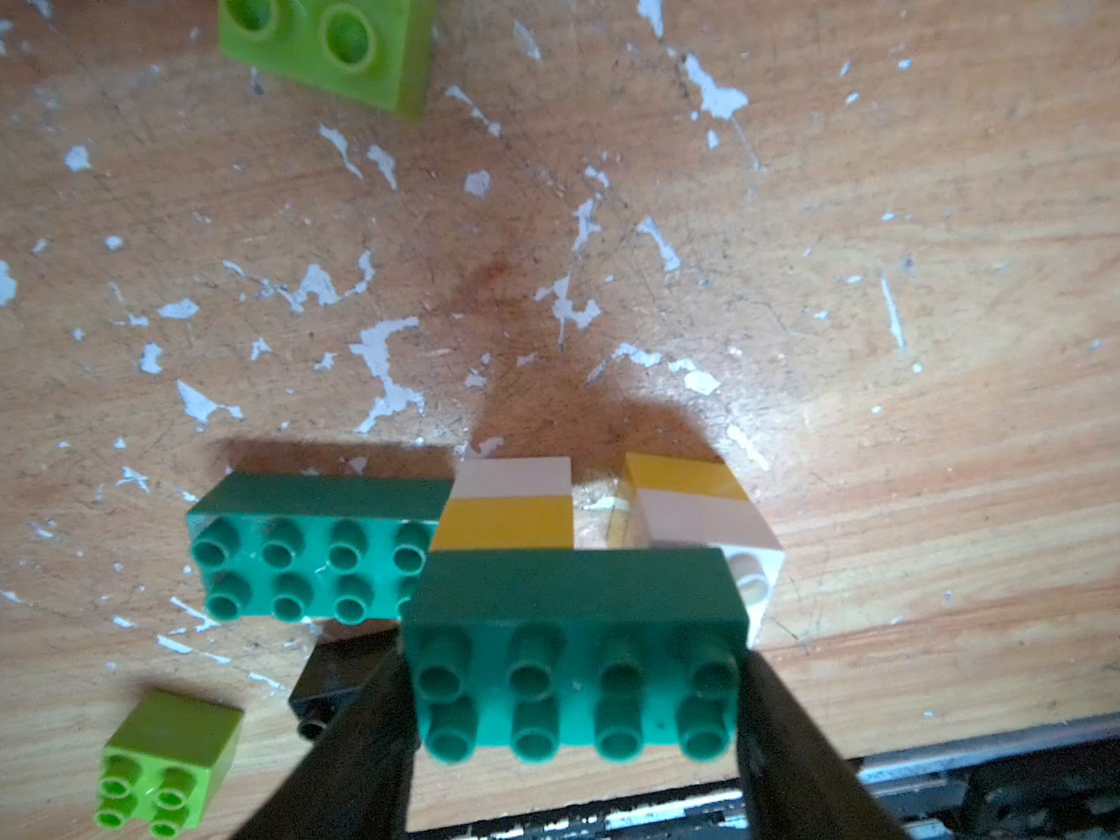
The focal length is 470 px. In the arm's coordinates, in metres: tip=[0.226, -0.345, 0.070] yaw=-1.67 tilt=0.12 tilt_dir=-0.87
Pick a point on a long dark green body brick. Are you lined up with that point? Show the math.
Long dark green body brick: pixel (307, 547)
Spot straight below the gripper: (570, 675)
Offset right in the picture ≈ -0.066 m
Offset up in the picture ≈ 0.005 m
Picture right, in the arm's axes = (cos(yaw), sin(yaw)) = (cos(-1.67), sin(-1.67)) = (-0.099, -0.995)
Picture up, in the arm's axes = (-sin(yaw), cos(yaw)) = (0.995, -0.099)
Move = offset right · picture right + offset up · picture up = -0.066 · (-0.099, -0.995) + 0.005 · (0.995, -0.099) = (0.012, 0.065) m
New position = tip + move = (0.226, -0.345) + (0.012, 0.065) = (0.238, -0.280) m
Length of the move = √(0.012² + 0.065²) = 0.066 m
Lined up (within 0.02 m)? 0.066 ≥ 0.02, so no
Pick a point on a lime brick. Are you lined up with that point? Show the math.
Lime brick: pixel (172, 747)
Spot straight below the gripper: (570, 675)
Offset right in the picture ≈ -0.127 m
Offset up in the picture ≈ -0.072 m
Picture right, in the arm's axes = (cos(yaw), sin(yaw)) = (cos(-1.67), sin(-1.67)) = (-0.099, -0.995)
Picture up, in the arm's axes = (-sin(yaw), cos(yaw)) = (0.995, -0.099)
Move = offset right · picture right + offset up · picture up = -0.127 · (-0.099, -0.995) + (-0.072) · (0.995, -0.099) = (-0.059, 0.133) m
New position = tip + move = (0.226, -0.345) + (-0.059, 0.133) = (0.167, -0.212) m
Length of the move = √((-0.059)² + 0.133²) = 0.145 m
Lined up (within 0.02 m)? 0.145 ≥ 0.02, so no
